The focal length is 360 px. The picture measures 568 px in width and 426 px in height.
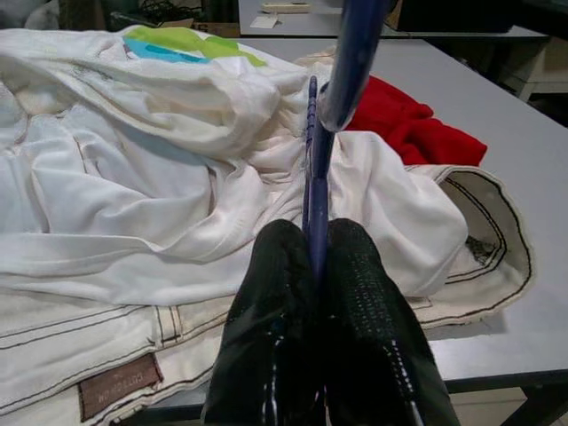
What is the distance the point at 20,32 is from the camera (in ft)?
0.997

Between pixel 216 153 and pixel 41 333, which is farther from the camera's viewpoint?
pixel 216 153

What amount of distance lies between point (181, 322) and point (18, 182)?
0.406ft

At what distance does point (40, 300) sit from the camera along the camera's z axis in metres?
0.195

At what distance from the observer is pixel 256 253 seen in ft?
0.270

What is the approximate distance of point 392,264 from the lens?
20.7 cm

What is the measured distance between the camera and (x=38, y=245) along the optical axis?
0.201m

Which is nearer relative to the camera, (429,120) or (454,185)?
(454,185)

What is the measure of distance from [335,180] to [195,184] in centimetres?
8.7

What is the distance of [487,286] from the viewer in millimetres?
237

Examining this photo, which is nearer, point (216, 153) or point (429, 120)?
point (216, 153)

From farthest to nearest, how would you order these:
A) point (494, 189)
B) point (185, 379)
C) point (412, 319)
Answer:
point (494, 189) → point (185, 379) → point (412, 319)

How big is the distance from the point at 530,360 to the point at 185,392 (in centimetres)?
19.5

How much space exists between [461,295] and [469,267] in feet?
0.095

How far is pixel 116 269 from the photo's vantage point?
20.6 centimetres

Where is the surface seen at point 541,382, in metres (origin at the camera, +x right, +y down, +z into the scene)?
(0.150, 0.098, 0.212)

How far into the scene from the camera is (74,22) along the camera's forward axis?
4.154 ft

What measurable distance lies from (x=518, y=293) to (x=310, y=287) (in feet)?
0.696

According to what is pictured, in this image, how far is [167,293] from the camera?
8.01 inches

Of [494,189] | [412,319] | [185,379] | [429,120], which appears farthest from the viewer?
[429,120]

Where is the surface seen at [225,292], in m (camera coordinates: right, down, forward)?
(-0.033, 0.045, 0.205)

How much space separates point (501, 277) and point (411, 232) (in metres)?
0.084

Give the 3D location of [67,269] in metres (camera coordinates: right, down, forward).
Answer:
(-0.119, 0.031, 0.200)
